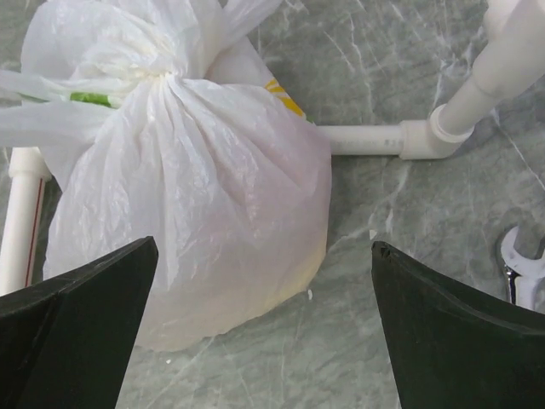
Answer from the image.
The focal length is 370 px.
Give the depth of the gathered plastic bag at 205,170 relative to the camera. No need to be exact.
Answer: 19 cm from the camera.
I'd like the distance from the camera to the surface at 187,121. No need to be exact.
Answer: 20 cm.
Tell me the distance from the camera to the surface at 420,30. No need to be exact.
Answer: I'd say 36 cm.
Taking depth into account, what's the distance between the gathered plastic bag at 205,170 and the surface at 239,218? No need to be exact.
Answer: Around 3 cm.
What's the camera depth reading for the surface at 81,143? No need to be exact.
Answer: Depth: 20 cm.
Would the surface at 313,248 be more than 50 cm from the camera in this shot?
Answer: no
Which is the far one, the surface at 333,25 or the surface at 239,218?
Answer: I'd go with the surface at 333,25.
